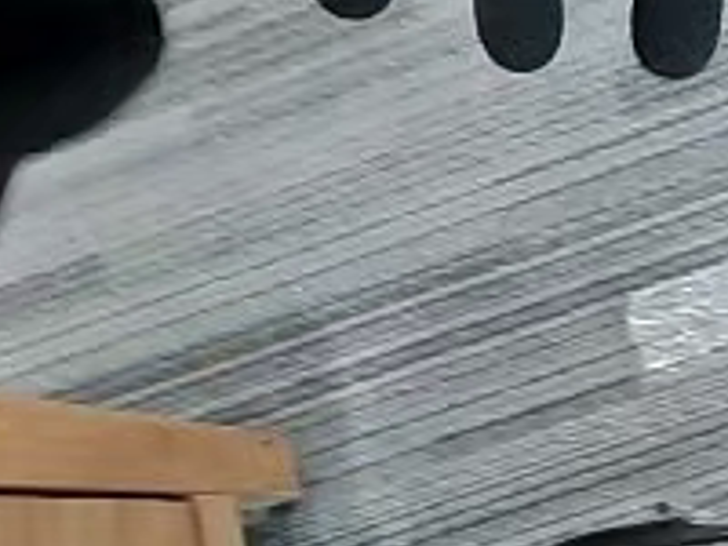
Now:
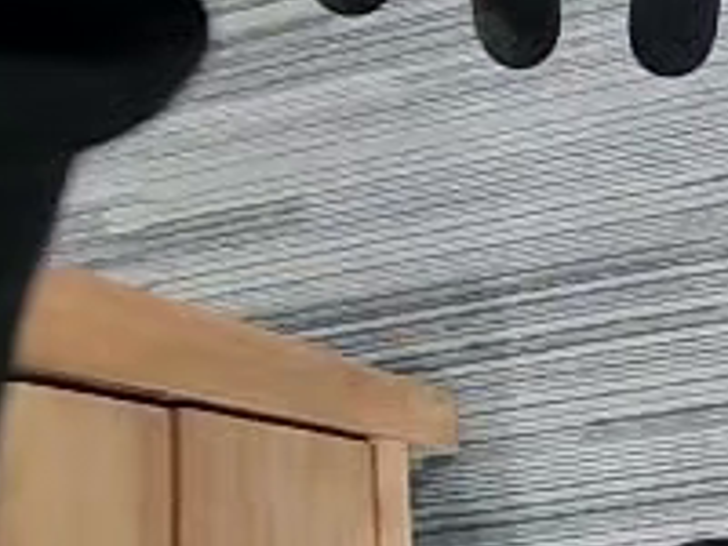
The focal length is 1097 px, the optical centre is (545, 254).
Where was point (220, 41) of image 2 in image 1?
out of view
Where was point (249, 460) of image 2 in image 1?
[39, 541]
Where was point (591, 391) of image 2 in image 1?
[433, 407]
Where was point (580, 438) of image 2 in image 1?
[429, 458]
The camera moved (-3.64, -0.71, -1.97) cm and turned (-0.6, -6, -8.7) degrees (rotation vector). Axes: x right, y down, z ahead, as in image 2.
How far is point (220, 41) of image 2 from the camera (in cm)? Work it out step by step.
Same point in image 1: out of view, so can't triangulate
Depth ≈ 77.2 cm
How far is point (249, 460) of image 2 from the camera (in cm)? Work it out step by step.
Same point in image 1: (39, 541)
Lens distortion: small
Without the rotation = (39, 541) rotated by (0.6, 6, 8.7) degrees = (139, 449)
Disparity in x = 139 − 249 = -110 px
Pixels from centre = 139 − 545 = -406 px
Depth = (focal length × move right − pixels from centre × move ahead) / disparity = (1097 × (-3.64) − (-406) × (-1.97)) / (-110) = (-3993.08 − 799.82) / (-110) = -4792.9 / (-110) = 43.6 cm
